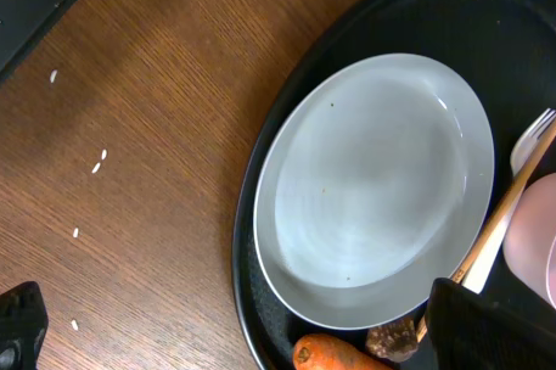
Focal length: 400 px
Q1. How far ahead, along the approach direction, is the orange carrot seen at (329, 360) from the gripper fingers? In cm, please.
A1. The orange carrot seen at (329, 360) is 10.8 cm ahead.

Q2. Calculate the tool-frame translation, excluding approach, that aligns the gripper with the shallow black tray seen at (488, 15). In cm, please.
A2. To line the gripper up with the shallow black tray seen at (488, 15) in its own frame, it should move 17.6 cm right and 4.4 cm up.

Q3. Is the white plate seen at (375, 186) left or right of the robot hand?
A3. Right.

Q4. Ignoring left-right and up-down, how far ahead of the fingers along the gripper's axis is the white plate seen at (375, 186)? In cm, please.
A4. Looks like 17.1 cm.

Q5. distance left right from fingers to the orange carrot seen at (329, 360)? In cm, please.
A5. From here, 6.1 cm right.

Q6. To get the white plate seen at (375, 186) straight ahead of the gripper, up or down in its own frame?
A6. For pointing at the white plate seen at (375, 186), the required vertical shift in the gripper's frame is down.

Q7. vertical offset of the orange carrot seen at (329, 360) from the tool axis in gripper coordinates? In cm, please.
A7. The up/down offset of the orange carrot seen at (329, 360) from the tool axis, in the gripper's own frame, is 16.4 cm down.

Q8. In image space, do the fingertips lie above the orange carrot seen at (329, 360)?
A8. Yes.

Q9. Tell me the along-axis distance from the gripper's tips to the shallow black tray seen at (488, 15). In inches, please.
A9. Roughly 8.8 in.

